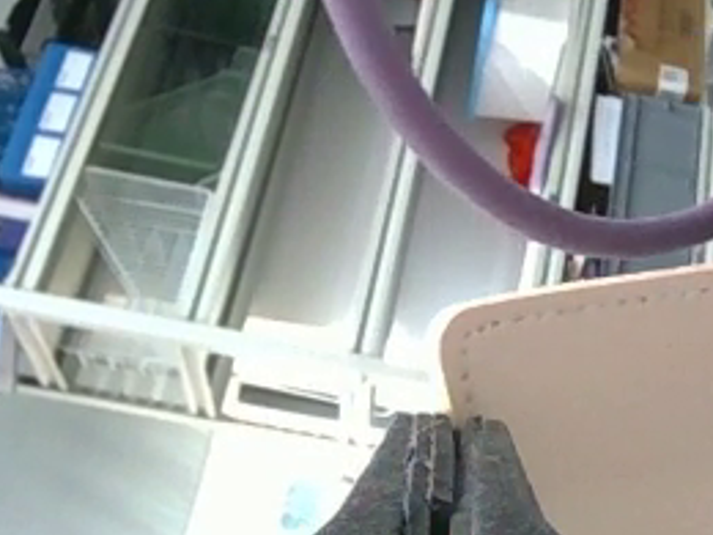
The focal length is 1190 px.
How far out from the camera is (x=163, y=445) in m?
2.630

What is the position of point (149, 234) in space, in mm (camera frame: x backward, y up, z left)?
(-2386, 63, 394)

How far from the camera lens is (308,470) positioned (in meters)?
2.564

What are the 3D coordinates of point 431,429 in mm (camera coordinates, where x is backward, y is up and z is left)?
(-133, -18, -9)

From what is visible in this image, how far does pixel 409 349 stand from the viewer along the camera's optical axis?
2.482 meters

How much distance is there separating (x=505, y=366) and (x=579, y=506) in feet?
0.074

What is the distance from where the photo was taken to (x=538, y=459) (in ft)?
0.527

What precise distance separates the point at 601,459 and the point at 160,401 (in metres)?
2.416

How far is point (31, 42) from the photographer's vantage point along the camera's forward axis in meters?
2.636

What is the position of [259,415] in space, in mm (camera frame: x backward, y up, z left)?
(-2565, -315, 198)

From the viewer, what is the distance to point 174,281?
7.664 ft

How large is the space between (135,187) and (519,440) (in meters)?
2.286

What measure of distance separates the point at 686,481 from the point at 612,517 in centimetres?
1.2

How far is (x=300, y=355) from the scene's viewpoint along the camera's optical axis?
220.6 cm

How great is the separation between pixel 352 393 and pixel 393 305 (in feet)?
0.639

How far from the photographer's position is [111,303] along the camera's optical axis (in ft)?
7.748

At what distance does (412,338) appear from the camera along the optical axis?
2507 millimetres

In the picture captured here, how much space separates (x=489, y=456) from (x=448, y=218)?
2.541 meters
